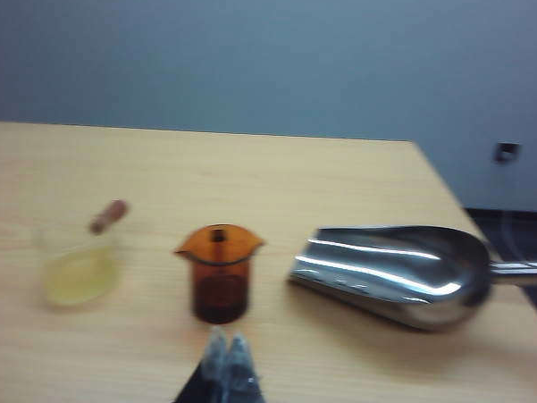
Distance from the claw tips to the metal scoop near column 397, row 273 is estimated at 30 cm.
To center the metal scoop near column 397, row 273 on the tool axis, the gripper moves 12 cm to the right and 17 cm down.
